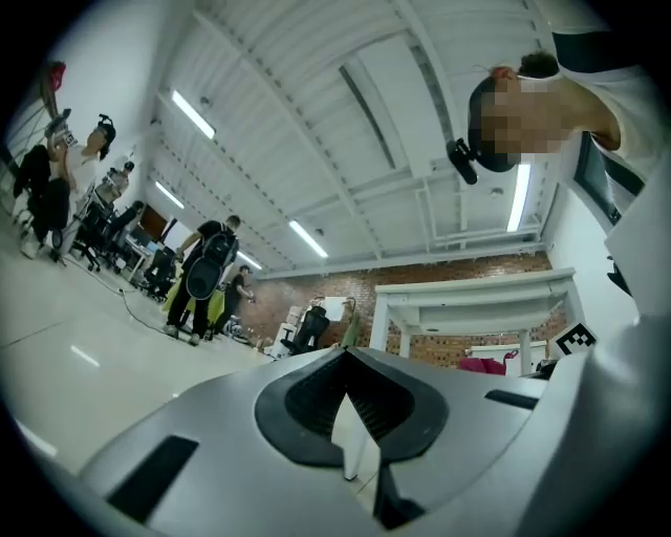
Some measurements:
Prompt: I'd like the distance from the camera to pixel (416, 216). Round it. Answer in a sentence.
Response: Pixel (416, 216) sits about 9 feet away.

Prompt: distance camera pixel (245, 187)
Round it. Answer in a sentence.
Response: The camera is 9 feet from pixel (245, 187).

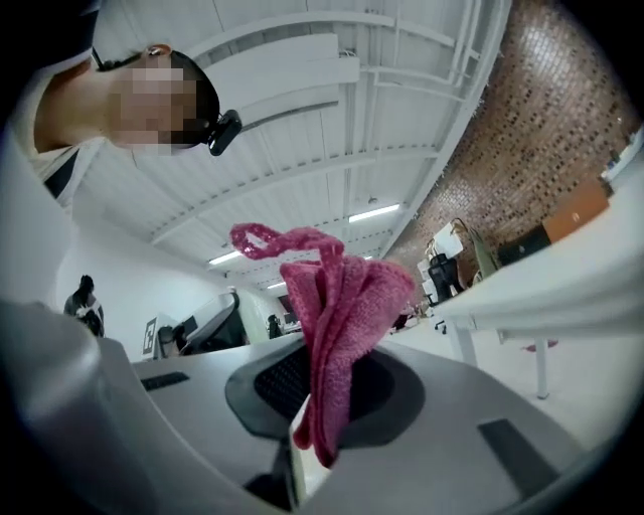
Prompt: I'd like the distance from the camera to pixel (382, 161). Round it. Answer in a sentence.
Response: Pixel (382, 161) sits about 7 feet away.

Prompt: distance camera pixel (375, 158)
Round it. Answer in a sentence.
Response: The camera is 7 feet from pixel (375, 158).

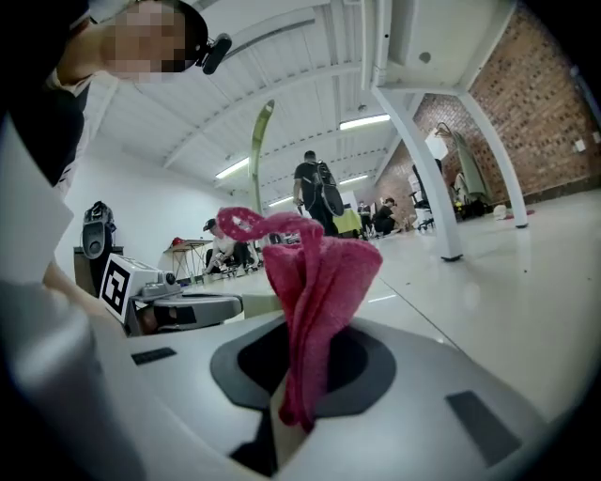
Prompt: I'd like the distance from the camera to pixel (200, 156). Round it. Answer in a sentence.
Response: Pixel (200, 156) sits about 9 feet away.

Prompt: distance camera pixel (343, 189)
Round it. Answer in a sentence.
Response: The camera is 19 feet from pixel (343, 189).

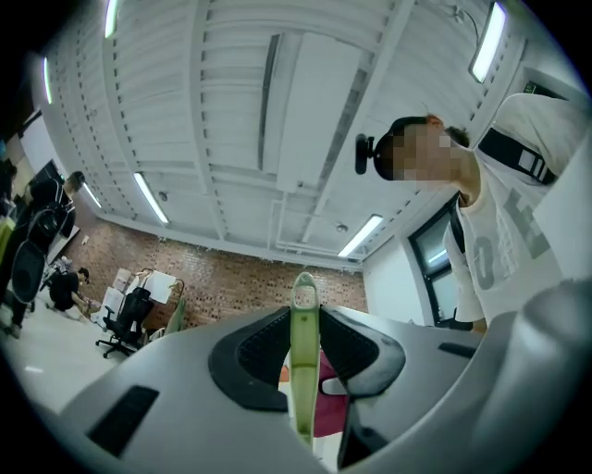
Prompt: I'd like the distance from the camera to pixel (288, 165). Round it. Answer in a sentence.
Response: Pixel (288, 165) sits about 5 feet away.

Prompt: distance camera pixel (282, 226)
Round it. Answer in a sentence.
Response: The camera is 9 feet from pixel (282, 226).

